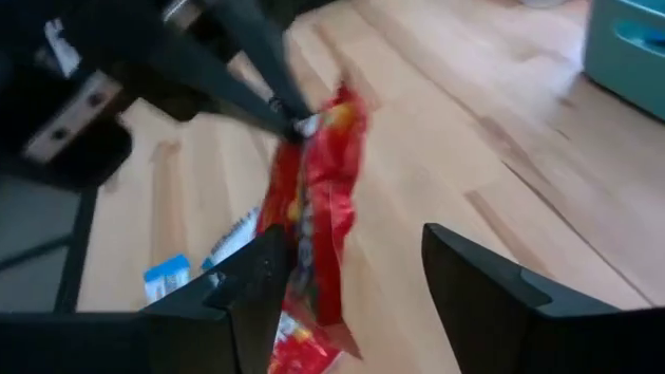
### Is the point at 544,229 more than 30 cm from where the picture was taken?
no

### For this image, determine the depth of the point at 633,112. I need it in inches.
It's about 10.7 in away.

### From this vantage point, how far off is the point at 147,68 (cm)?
11.7 cm.

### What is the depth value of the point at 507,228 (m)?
About 0.237 m from the camera.

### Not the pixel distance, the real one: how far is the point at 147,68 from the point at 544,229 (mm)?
They're about 245 mm apart.

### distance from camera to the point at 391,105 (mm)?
The point at 391,105 sits about 350 mm away.

